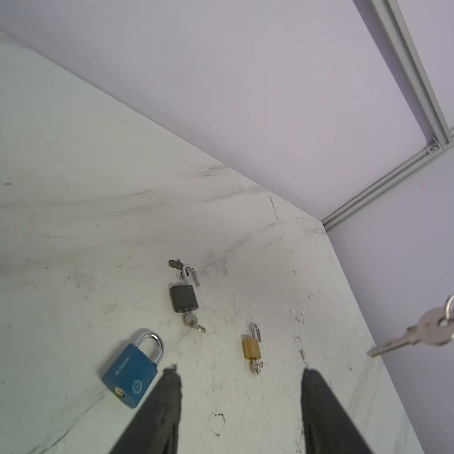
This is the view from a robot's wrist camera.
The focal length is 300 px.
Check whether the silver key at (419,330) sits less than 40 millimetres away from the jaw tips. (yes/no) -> No
